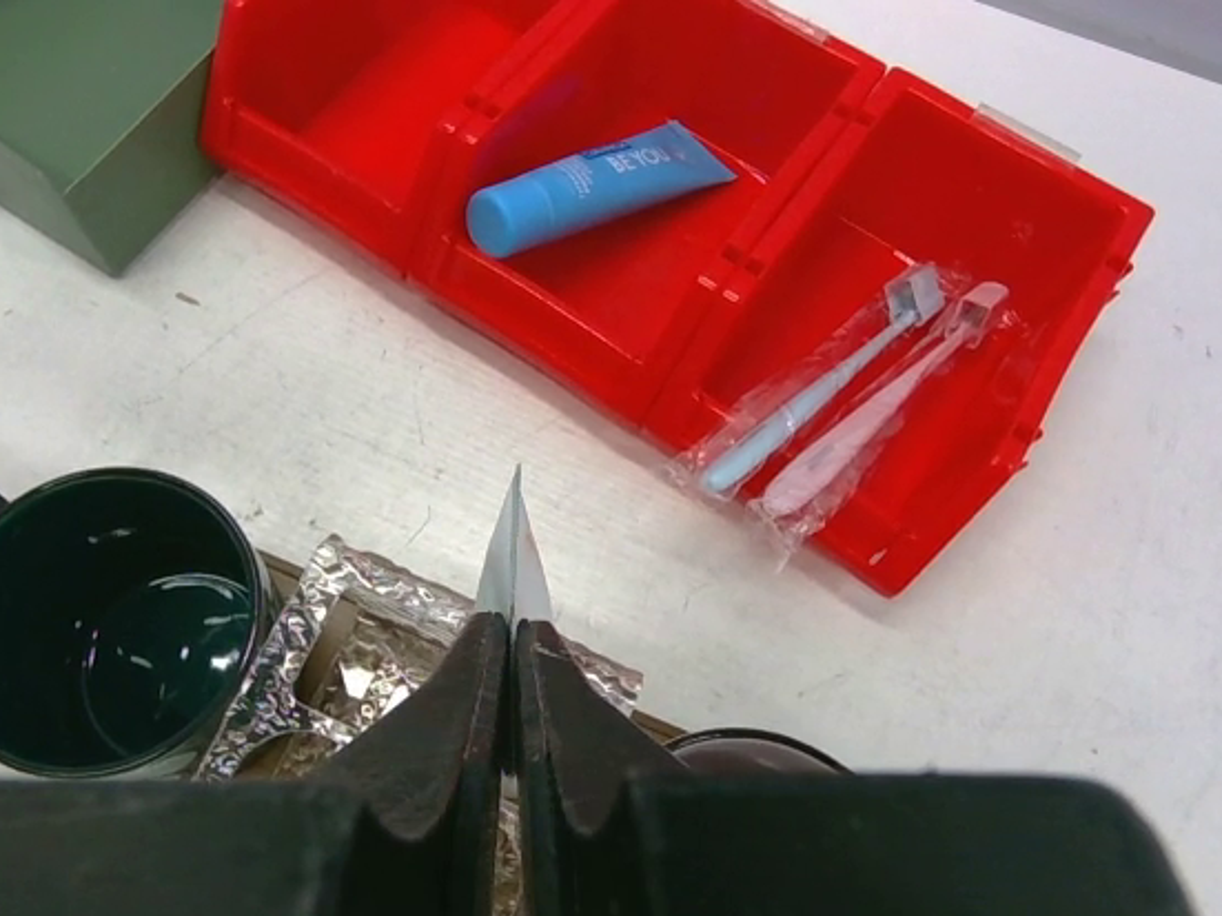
1. Find the distance between the crinkled foil packet and the camera. (in cm) No need to be exact.
approximately 24 cm
2. In three-dimensional space, how far apart are the blue toothpaste tube at (597, 187) and the dark green mug at (103, 619)? (in cm) No need to be exact.
approximately 26 cm
3. Determine whether the blue toothpaste tube is narrower than 4 cm. Reply YES or NO.
YES
4. Tell me: the blue toothpaste tube or the dark green mug at (103, 619), which is nearer the camera?
the dark green mug
